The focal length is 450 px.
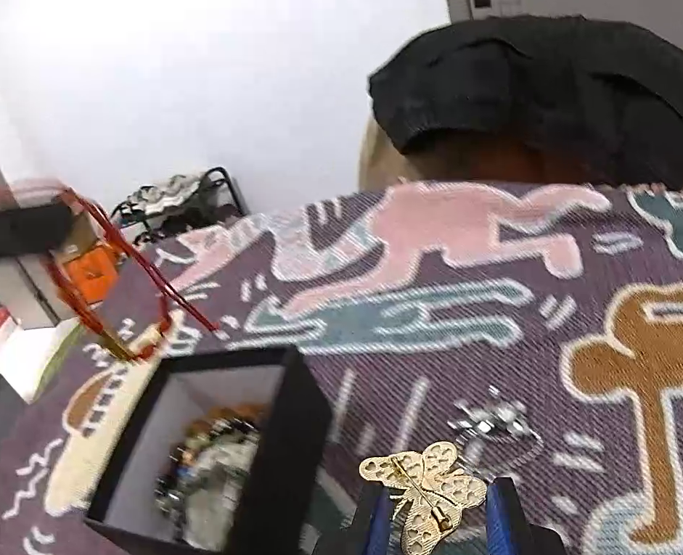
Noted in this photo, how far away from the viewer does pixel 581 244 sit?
12.72 inches

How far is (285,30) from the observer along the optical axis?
1.497 meters

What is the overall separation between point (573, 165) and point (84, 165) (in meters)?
2.362

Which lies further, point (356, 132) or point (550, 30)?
point (356, 132)

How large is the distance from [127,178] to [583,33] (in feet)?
6.980

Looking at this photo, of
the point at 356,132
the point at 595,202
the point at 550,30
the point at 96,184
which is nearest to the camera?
the point at 595,202

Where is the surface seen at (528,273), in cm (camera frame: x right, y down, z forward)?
(13.7, -0.6, 31.2)

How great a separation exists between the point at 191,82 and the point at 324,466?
1862mm

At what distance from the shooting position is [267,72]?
1615 mm

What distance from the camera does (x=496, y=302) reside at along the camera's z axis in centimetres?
29.6

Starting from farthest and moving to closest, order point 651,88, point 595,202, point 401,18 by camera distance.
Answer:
point 401,18, point 651,88, point 595,202

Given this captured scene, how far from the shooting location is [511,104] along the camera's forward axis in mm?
519

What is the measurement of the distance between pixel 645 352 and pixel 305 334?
23.5cm

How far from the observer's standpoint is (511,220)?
1.201 ft

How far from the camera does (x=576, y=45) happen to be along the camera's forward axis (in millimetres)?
487

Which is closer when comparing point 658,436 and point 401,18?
point 658,436

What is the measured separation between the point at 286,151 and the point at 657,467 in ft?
5.913

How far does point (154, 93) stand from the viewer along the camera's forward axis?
1761mm

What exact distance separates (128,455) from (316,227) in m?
0.284

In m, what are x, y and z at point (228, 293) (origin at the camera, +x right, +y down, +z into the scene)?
(-0.109, 0.012, 0.426)

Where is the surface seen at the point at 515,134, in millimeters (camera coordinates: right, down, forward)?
(212, -195, 532)

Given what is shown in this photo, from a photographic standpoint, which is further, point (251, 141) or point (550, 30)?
point (251, 141)

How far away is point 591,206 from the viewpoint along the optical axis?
338 millimetres
